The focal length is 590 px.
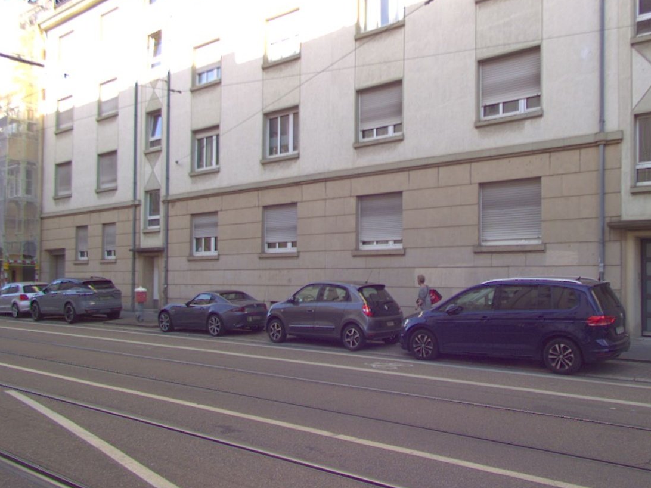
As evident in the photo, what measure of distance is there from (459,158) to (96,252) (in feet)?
62.5

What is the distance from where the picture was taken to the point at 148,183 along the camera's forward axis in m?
25.8

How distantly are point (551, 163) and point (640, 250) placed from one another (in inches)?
112

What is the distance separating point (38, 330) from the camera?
18940 mm

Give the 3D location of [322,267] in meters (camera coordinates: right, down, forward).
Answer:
(-0.08, 0.74, 18.98)

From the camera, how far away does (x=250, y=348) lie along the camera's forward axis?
13.9 metres

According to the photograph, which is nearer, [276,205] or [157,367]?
[157,367]

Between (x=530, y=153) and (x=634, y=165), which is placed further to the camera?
(x=530, y=153)

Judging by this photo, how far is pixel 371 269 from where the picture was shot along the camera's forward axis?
17703 millimetres

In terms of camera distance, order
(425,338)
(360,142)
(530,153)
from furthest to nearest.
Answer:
1. (360,142)
2. (530,153)
3. (425,338)

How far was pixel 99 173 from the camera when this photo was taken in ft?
94.0

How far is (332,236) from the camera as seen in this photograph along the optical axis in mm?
18805

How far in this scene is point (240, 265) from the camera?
70.7ft

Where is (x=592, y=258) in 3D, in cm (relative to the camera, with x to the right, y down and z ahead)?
(621, 33, 1354)

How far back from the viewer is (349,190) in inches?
726

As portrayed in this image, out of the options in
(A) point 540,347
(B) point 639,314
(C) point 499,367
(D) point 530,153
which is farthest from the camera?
(D) point 530,153

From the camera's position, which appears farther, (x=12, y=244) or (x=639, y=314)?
(x=12, y=244)

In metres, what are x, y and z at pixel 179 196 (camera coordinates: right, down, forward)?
(-5.79, -1.84, 24.01)

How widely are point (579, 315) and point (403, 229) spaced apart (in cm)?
763

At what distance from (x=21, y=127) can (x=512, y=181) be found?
2660cm

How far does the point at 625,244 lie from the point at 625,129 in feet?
8.28

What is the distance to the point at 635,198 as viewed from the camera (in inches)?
514

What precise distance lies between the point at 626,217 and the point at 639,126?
6.65 feet
